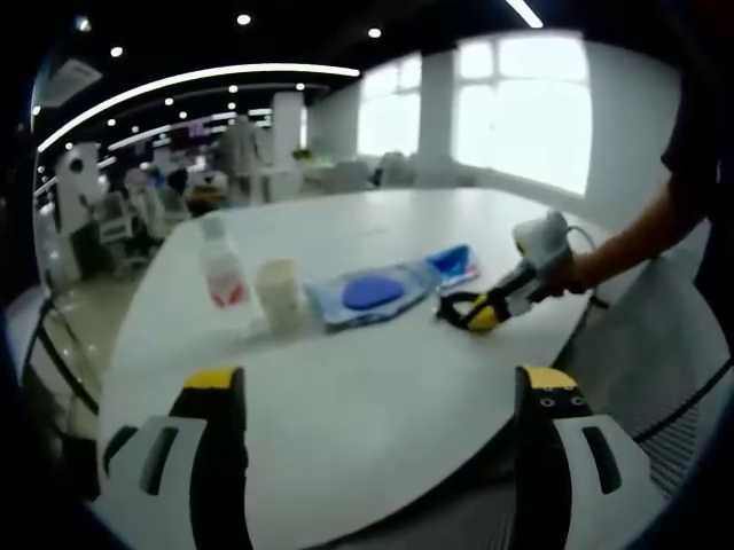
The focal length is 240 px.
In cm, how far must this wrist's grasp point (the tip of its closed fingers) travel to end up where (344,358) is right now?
18.0

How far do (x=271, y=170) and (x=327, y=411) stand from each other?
10.721 feet

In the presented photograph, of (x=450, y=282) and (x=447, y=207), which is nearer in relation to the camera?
(x=450, y=282)

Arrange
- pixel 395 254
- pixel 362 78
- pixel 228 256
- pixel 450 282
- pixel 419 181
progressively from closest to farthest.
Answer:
pixel 228 256
pixel 450 282
pixel 395 254
pixel 419 181
pixel 362 78

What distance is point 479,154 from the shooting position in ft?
8.147

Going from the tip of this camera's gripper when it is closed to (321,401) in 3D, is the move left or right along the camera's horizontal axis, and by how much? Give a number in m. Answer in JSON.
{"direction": "left", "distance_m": 0.056}

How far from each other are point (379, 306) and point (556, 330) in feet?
1.037

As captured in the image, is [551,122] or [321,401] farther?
[551,122]

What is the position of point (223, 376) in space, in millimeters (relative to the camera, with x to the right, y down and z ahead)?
(-68, 47, 85)

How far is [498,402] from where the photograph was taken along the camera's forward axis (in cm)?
22.3

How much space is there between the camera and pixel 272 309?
306 mm

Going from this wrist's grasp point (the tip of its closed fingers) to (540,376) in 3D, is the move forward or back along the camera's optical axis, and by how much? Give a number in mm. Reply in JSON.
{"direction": "back", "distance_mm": 38}

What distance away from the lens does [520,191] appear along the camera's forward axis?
86.23 inches

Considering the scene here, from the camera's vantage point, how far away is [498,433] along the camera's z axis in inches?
7.47

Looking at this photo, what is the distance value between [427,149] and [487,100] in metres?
1.194

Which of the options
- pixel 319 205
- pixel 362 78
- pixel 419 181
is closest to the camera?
pixel 319 205

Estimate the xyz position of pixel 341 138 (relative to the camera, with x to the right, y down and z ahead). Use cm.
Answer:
(-79.7, -294.9, 487.2)

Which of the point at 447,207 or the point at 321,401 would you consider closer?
the point at 321,401

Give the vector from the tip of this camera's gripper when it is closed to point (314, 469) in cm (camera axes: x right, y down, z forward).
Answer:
(-5.3, 12.8, 3.4)

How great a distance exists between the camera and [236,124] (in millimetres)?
2006

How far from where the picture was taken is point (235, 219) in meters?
0.814

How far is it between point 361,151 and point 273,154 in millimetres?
2161

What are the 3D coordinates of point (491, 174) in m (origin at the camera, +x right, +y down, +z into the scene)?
(1.311, -1.085, 2.423)

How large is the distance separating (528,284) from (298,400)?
1.051 ft

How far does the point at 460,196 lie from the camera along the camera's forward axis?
4.555 feet

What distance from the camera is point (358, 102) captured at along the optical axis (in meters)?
4.105

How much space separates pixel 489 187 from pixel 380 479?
114.58 inches
